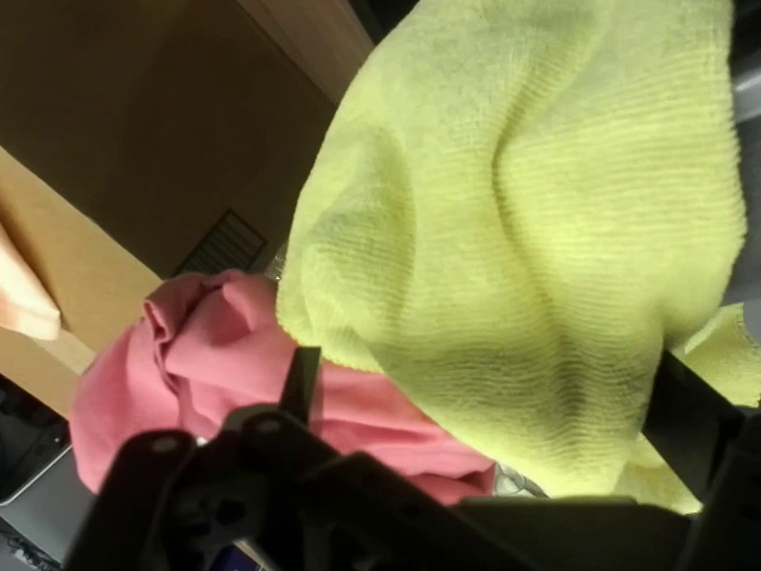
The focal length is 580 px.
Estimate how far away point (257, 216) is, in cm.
45.0
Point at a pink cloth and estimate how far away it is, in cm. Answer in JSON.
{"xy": [209, 357], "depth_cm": 19.9}
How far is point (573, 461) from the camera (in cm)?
15.2
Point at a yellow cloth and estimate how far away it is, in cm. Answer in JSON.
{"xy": [535, 197], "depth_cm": 13.2}
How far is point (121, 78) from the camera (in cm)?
41.0
